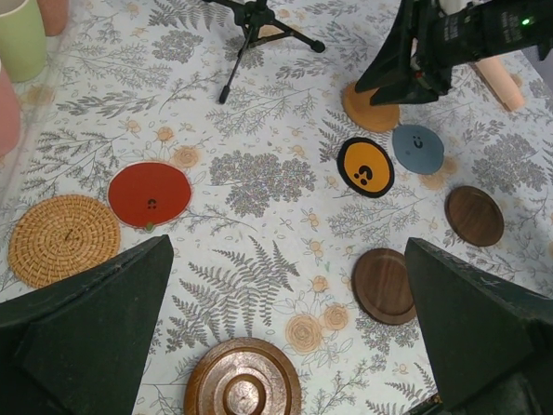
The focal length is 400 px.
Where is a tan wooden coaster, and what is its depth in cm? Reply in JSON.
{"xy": [376, 119], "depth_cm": 57.5}
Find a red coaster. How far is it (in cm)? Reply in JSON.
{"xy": [150, 192], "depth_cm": 43.6}
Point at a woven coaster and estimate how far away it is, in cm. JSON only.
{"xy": [68, 233], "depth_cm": 39.1}
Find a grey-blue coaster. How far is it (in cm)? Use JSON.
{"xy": [417, 145], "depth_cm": 58.1}
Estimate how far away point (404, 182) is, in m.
0.545
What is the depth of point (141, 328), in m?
0.120
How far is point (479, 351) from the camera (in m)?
0.092
